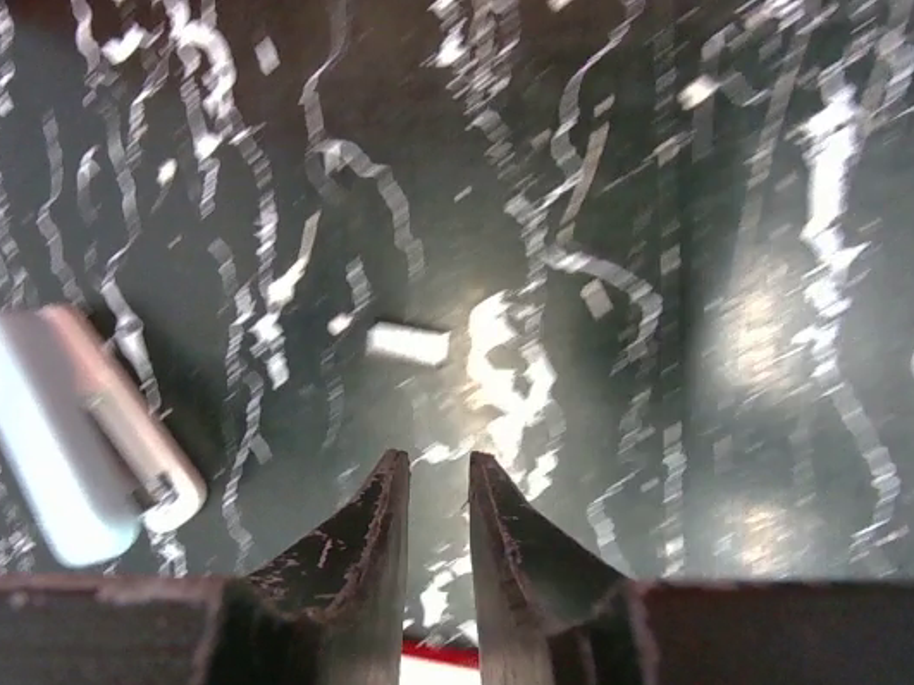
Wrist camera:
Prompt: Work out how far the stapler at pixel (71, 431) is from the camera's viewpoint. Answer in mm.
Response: 243 mm.

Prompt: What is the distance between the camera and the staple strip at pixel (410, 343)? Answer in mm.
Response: 236 mm.

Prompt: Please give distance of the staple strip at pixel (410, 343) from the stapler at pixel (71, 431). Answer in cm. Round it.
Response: 13 cm.

